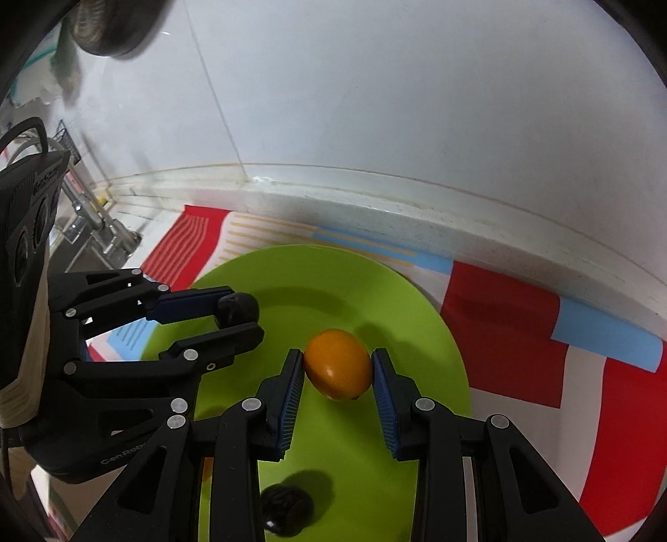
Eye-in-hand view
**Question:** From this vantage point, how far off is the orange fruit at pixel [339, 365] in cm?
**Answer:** 10.3

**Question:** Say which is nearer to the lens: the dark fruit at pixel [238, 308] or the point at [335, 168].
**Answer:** dark fruit at pixel [238, 308]

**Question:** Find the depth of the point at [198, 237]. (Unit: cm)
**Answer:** 23.3

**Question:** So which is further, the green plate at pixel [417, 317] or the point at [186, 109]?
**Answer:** point at [186, 109]

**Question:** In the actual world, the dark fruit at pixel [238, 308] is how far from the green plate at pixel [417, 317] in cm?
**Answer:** 10.2

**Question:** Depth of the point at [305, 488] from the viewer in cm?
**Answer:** 10.6

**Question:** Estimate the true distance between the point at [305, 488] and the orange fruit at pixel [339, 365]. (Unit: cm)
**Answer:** 7.8

